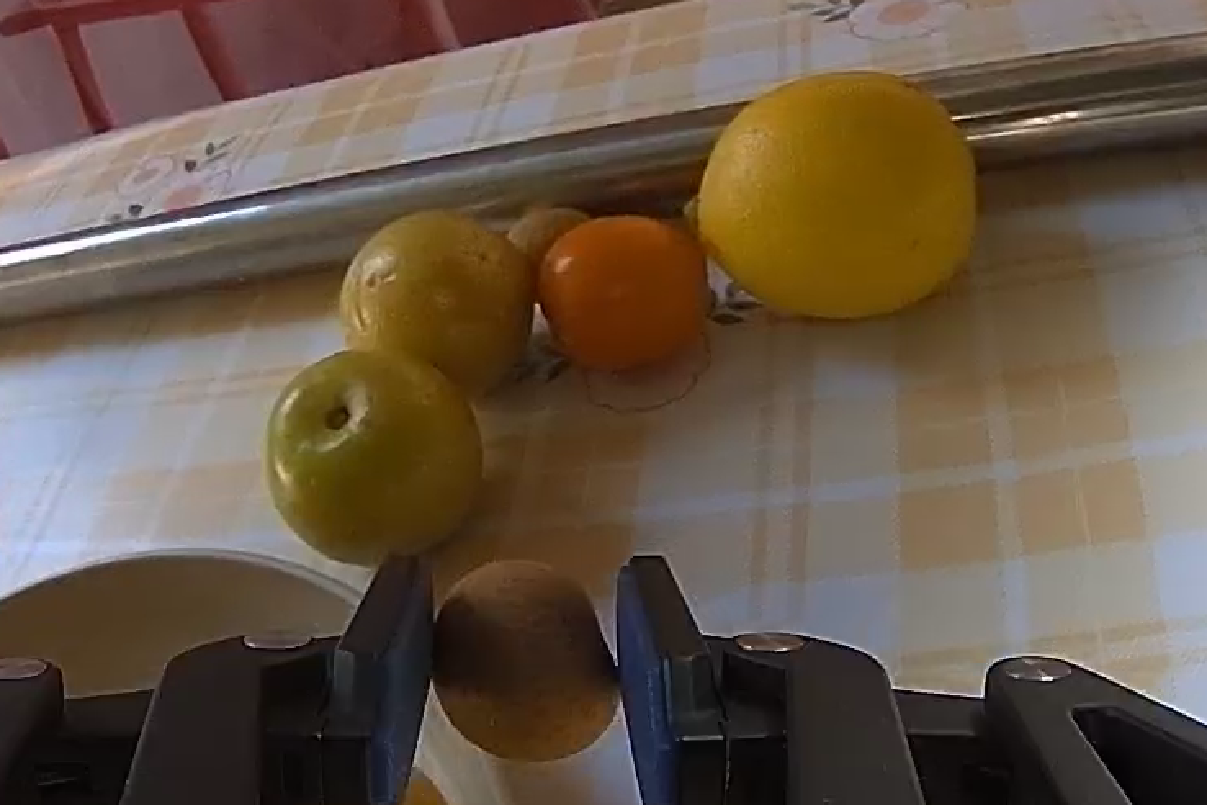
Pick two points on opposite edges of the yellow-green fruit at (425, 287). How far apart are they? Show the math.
Actual size ~ 4.5 cm
Edges: (353, 257), (529, 332)
Size in the image = sqrt((529 - 353)**2 + (332 - 257)**2) = 191 px
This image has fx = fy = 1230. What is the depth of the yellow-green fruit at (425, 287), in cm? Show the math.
Depth = focal length * actual size / size in the image = 1230 * 4.5 / 191 = 29.0 cm
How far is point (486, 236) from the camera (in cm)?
28.7
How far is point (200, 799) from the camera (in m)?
0.07
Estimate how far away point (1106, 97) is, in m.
0.27
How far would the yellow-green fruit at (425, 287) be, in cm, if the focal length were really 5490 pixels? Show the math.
Depth = focal length * actual size / size in the image = 5490 * 4.5 / 191 = 129.3 cm
